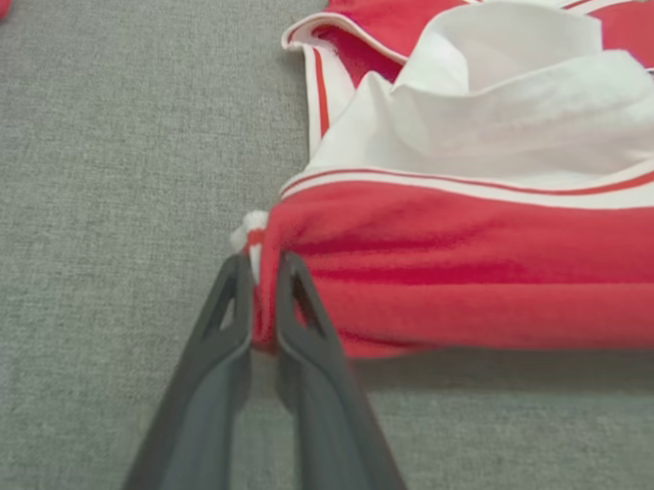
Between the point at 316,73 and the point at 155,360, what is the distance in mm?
131

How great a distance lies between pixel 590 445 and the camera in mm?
141

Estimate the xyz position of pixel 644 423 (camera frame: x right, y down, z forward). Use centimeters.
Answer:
(8.9, 5.1, 14.9)

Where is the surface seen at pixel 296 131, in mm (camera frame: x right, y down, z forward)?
(-12, -43, 180)

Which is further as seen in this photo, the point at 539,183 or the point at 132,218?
the point at 539,183

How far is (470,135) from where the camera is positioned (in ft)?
0.530

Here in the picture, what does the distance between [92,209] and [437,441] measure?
0.118 meters

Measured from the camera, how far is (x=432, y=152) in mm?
160

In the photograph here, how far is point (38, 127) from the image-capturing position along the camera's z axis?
15.2 cm

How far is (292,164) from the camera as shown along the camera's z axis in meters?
0.170

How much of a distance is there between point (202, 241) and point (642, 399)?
137 millimetres

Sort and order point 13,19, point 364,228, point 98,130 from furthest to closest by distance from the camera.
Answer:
point 13,19 > point 98,130 > point 364,228

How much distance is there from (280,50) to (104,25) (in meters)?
0.079

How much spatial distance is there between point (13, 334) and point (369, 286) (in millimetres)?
94

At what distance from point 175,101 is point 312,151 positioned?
5.7 cm

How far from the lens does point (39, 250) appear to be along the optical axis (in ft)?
0.414

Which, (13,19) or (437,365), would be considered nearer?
(437,365)

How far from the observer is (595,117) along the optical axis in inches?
6.55

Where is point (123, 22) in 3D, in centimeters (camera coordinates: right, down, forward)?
(-9.0, -10.0, 20.1)

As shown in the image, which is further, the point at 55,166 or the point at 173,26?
the point at 173,26

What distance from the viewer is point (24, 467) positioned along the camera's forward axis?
0.323 ft

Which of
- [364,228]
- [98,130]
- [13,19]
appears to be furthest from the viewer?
[13,19]

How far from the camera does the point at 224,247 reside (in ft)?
0.469
